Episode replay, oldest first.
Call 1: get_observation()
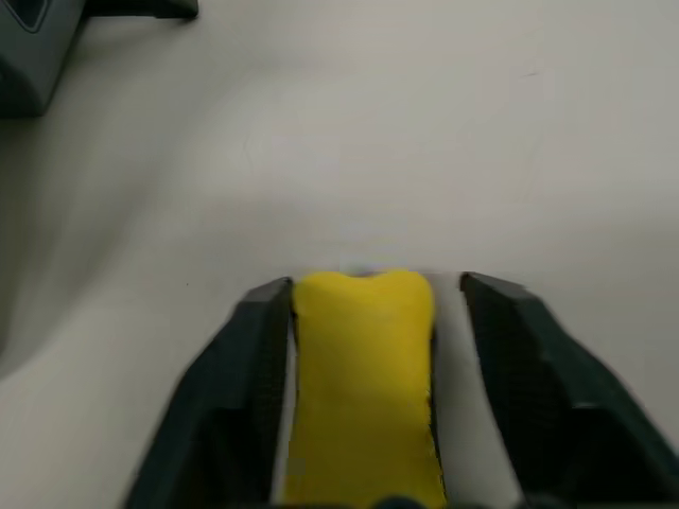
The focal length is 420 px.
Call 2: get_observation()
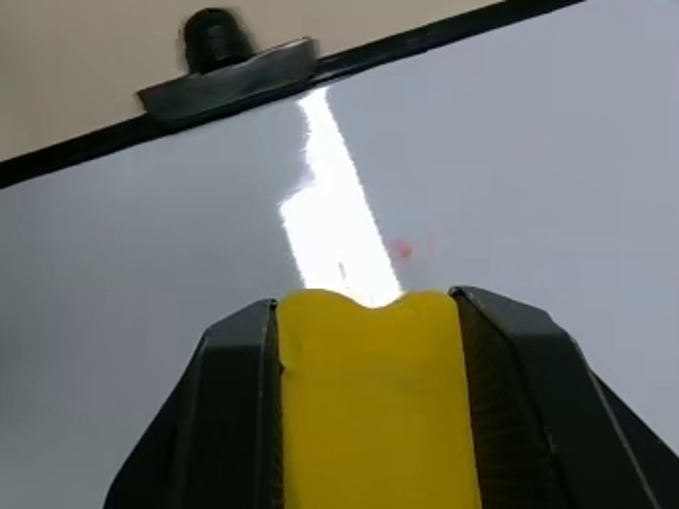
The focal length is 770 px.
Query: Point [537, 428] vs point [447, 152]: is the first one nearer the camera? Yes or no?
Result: yes
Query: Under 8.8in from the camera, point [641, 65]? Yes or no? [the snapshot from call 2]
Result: yes
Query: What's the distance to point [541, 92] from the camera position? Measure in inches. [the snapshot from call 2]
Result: I'd estimate 5.2in.
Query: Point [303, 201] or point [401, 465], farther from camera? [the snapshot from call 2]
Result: Point [303, 201] is further away.
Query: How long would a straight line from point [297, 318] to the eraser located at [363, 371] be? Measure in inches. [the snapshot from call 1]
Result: I'd say 0.9in.
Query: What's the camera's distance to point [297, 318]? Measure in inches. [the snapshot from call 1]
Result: That's 4.1in.
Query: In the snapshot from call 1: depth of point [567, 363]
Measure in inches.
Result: Its depth is about 2.6in.
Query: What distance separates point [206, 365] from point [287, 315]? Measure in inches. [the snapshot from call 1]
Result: 1.4in
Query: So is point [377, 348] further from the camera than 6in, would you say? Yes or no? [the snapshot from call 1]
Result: no
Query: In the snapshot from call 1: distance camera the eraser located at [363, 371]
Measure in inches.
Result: The eraser located at [363, 371] sits about 3.6in away.
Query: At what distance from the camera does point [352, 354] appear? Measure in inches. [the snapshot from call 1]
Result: It's roughly 3.6in from the lens.
